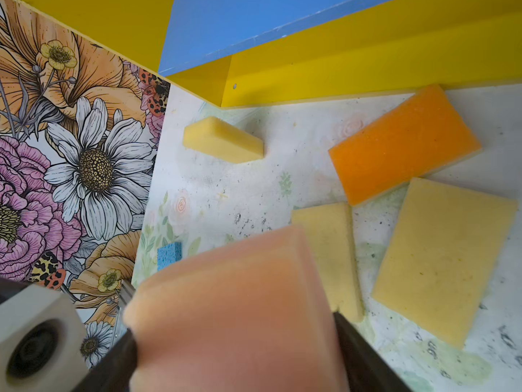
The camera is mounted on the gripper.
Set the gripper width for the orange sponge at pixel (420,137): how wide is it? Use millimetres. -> 68 mm.
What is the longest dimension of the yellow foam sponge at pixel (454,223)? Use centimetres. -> 12 cm.
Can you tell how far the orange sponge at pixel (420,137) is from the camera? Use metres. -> 0.23 m.
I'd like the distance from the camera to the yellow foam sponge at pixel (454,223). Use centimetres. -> 20 cm.
